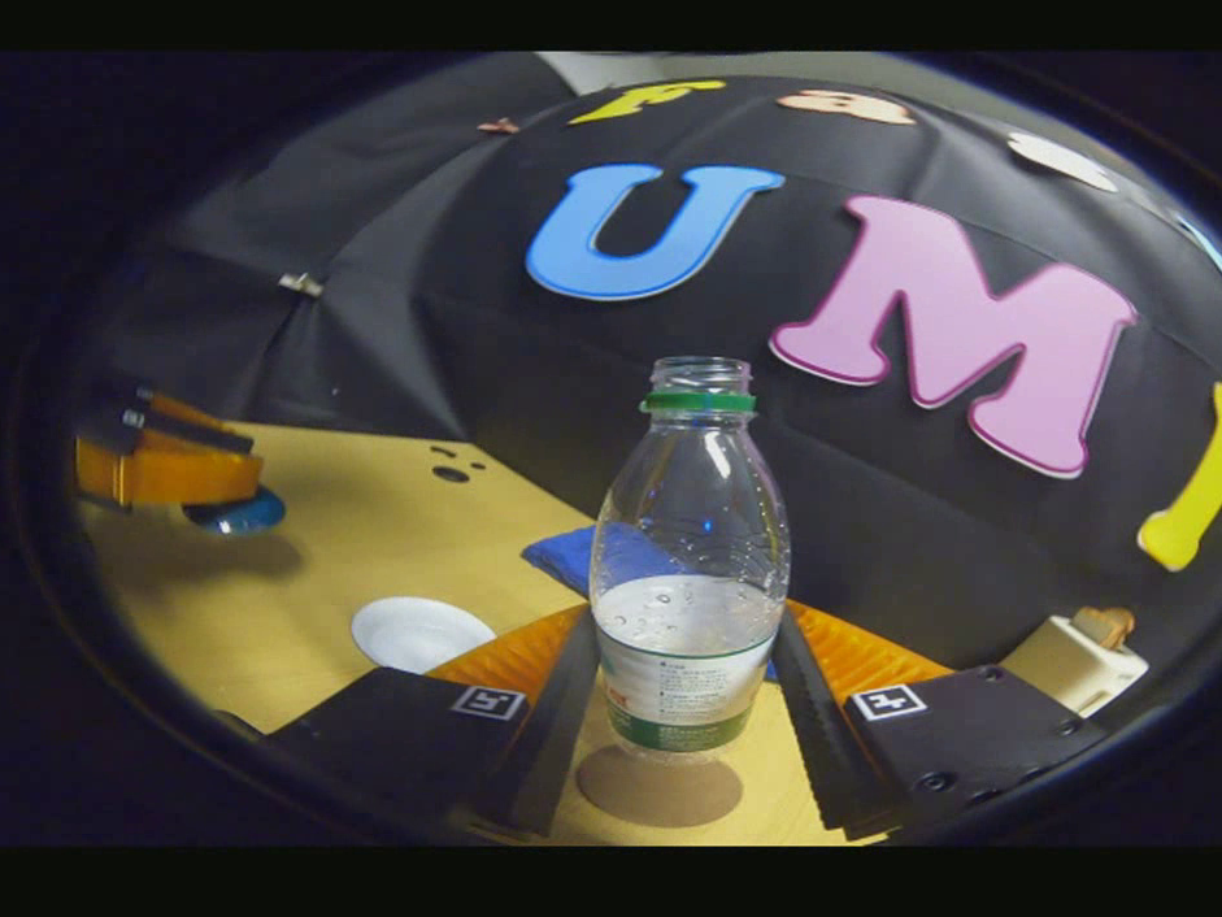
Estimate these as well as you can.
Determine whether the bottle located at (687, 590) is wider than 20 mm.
yes

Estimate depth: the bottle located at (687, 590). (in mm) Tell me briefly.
The bottle located at (687, 590) appears at a camera distance of 112 mm.

